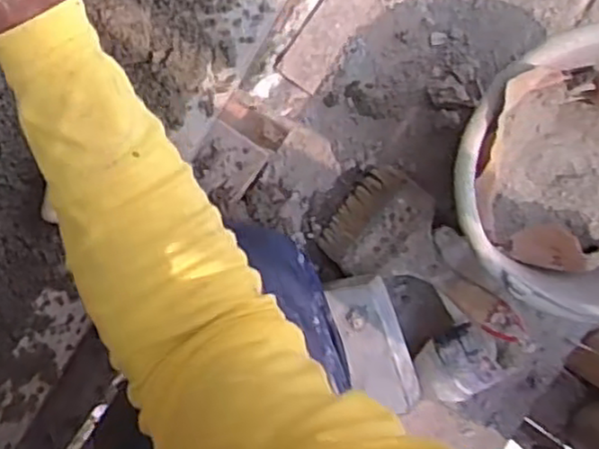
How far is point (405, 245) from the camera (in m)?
0.699
